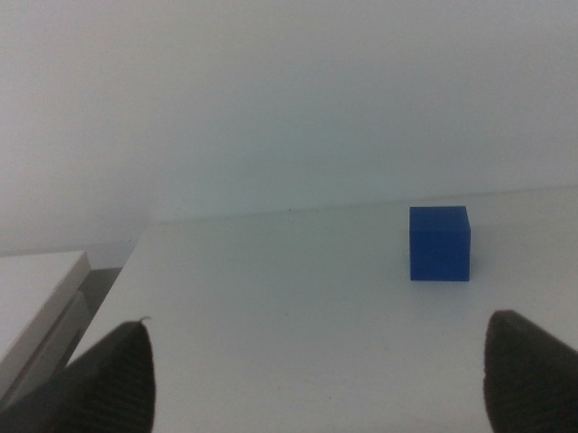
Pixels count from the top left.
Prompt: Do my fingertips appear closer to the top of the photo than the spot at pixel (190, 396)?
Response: yes

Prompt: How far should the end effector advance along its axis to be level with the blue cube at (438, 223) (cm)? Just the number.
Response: 34.3

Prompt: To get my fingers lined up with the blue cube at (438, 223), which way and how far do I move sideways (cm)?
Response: right: 11.8

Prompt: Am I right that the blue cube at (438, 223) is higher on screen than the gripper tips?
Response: yes

